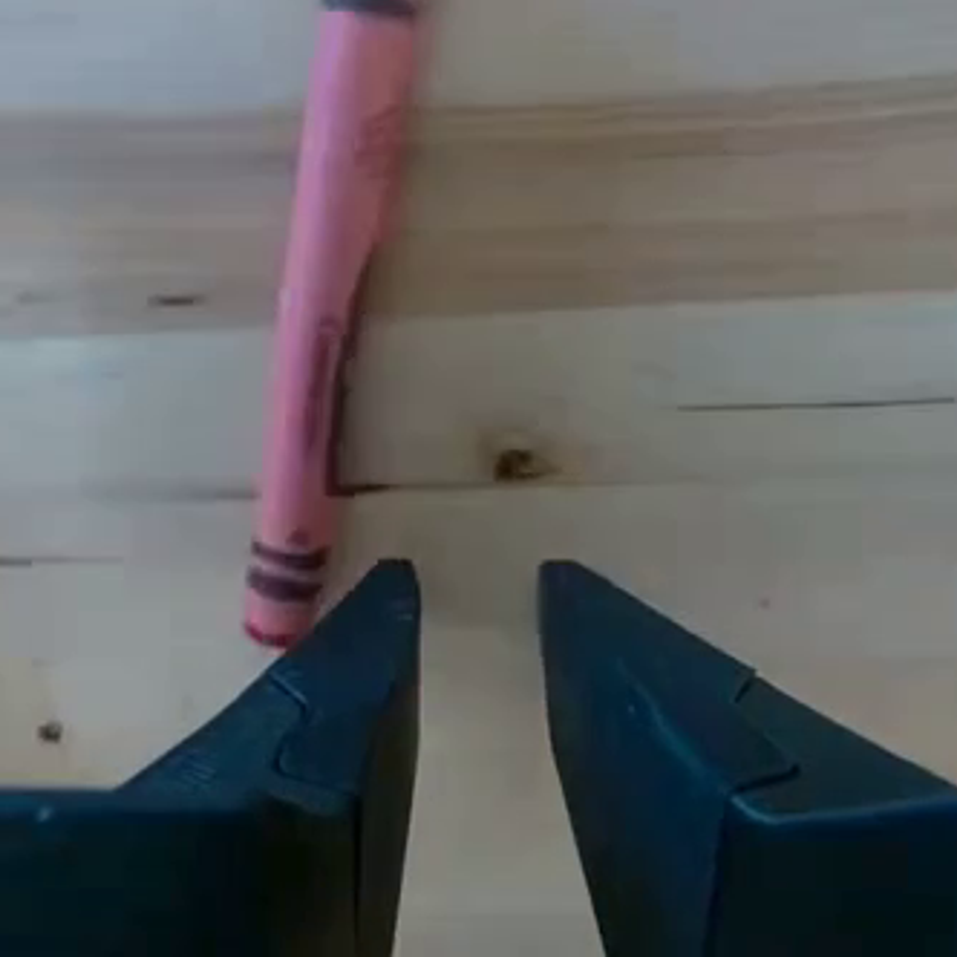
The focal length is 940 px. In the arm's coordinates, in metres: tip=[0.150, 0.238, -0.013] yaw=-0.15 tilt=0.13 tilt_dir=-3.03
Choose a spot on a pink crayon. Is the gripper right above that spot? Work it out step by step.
Pink crayon: pixel (324, 295)
Spot straight below the gripper: (493, 604)
Error right in the picture ≈ -0.018 m
Error up in the picture ≈ 0.037 m
Picture right, in the arm's axes = (cos(yaw), sin(yaw)) = (cos(-0.15), sin(-0.15)) = (0.989, -0.149)
Picture up, in the arm's axes = (-sin(yaw), cos(yaw)) = (0.149, 0.989)
Move = error right × picture right + error up × picture up = -0.018 × (0.989, -0.149) + 0.037 × (0.149, 0.989) = (-0.012, 0.039) m
Target = tip + move = (0.150, 0.238) + (-0.012, 0.039) = (0.138, 0.277) m
Length of the move = √((-0.012)² + 0.039²) = 0.041 m
Lined up (within 0.02 m)? 0.041 ≥ 0.02, so no
